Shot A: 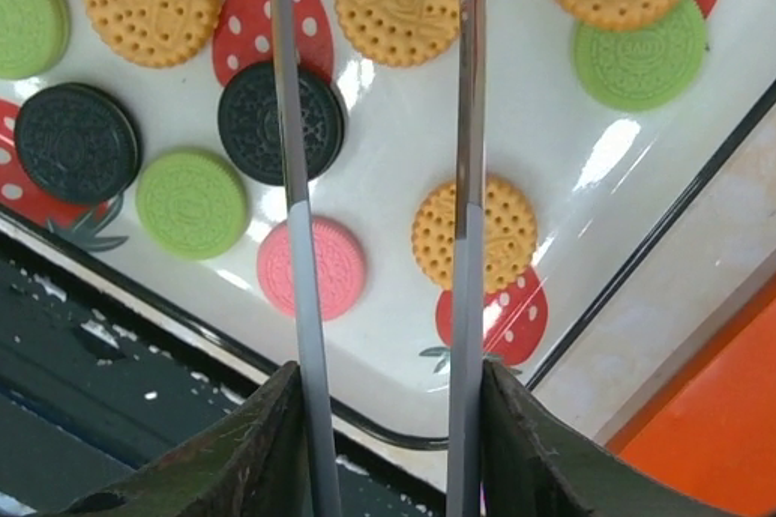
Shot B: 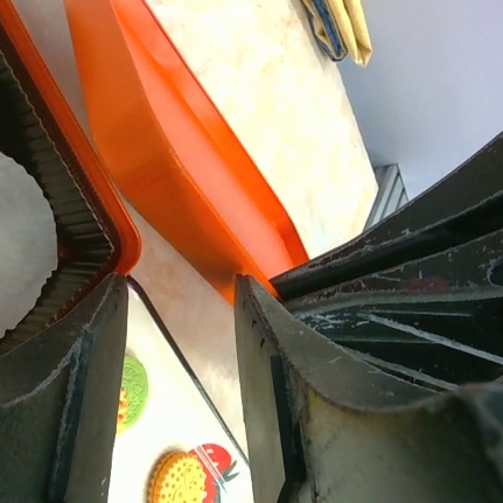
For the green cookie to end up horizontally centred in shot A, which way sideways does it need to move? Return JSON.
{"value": "right"}

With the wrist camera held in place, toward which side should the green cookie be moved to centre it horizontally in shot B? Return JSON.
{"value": "right"}

